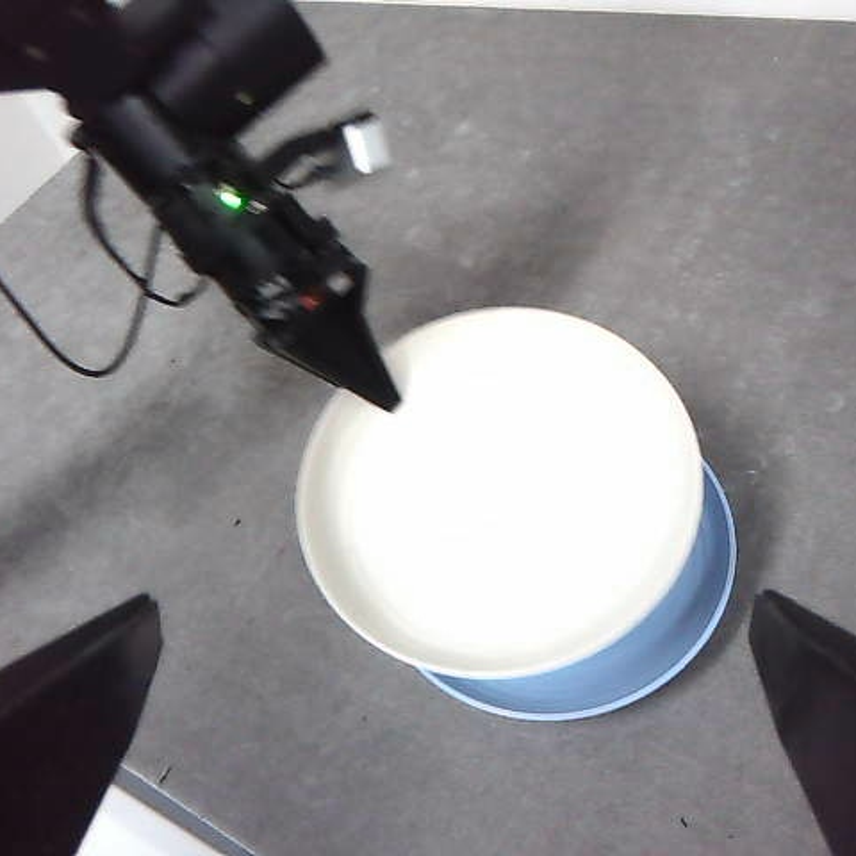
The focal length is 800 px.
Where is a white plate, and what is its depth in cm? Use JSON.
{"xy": [494, 526], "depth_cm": 38.9}
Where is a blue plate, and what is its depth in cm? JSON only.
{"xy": [657, 650], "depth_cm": 40.3}
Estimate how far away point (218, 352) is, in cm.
63.2
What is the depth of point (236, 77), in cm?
33.6
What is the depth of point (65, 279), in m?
0.735
